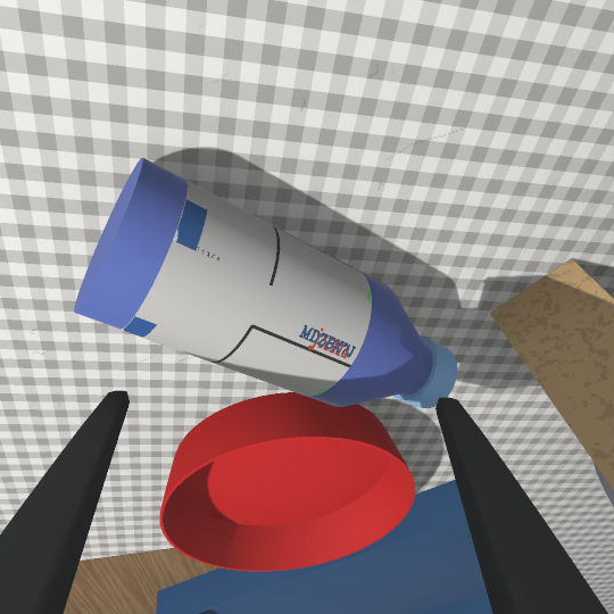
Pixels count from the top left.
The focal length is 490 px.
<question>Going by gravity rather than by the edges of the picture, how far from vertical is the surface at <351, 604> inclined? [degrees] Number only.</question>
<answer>90</answer>
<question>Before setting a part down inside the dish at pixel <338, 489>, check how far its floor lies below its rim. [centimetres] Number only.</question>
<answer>2.8</answer>
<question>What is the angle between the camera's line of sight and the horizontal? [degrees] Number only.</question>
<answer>50</answer>
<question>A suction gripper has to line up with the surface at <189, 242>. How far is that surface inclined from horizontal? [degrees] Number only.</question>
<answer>49</answer>
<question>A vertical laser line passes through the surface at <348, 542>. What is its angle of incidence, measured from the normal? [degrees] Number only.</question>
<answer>81</answer>
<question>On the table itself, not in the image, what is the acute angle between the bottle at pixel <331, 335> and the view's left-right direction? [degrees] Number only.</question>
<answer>36</answer>
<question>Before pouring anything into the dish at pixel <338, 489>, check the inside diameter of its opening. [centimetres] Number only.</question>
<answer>14.2</answer>
